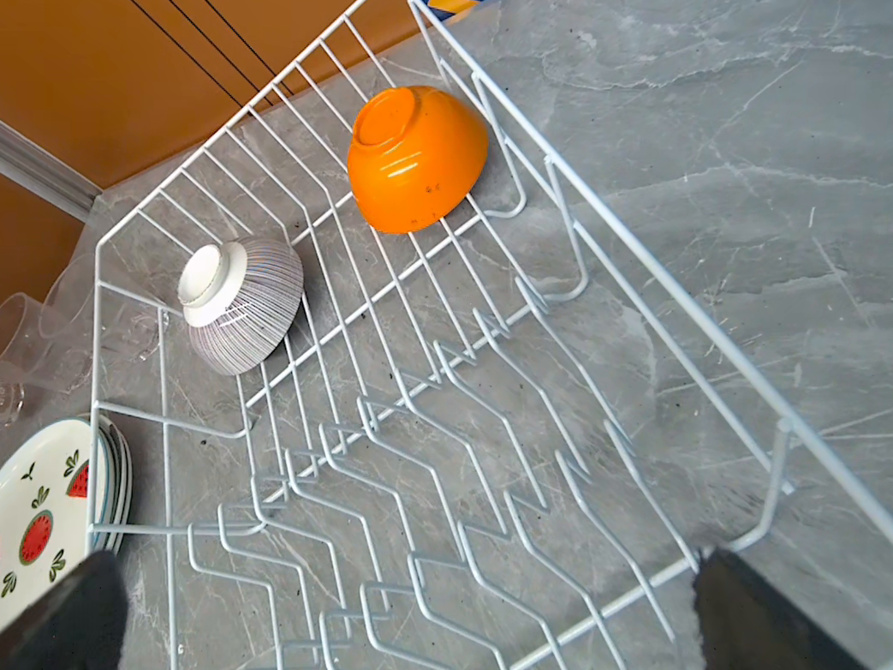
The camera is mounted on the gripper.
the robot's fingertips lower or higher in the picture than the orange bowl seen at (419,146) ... Lower
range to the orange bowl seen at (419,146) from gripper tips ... 331 mm
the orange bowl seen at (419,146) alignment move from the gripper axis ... 12 mm to the right, 33 mm down
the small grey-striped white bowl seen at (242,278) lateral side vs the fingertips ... Left
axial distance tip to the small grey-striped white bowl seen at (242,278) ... 325 mm
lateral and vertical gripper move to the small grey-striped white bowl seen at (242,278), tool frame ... 122 mm to the left, 129 mm down
